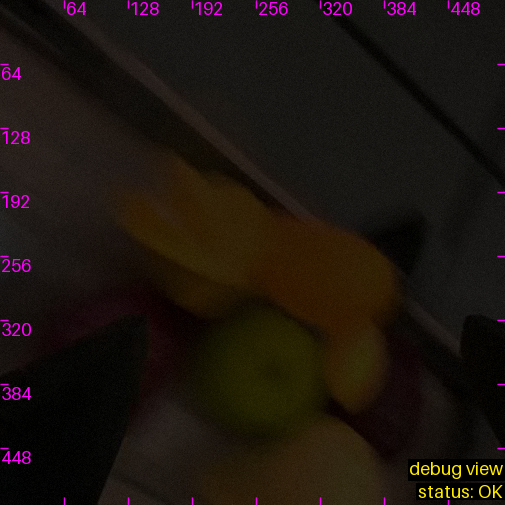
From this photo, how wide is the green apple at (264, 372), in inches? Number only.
2.9

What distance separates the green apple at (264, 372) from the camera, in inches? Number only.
9.4

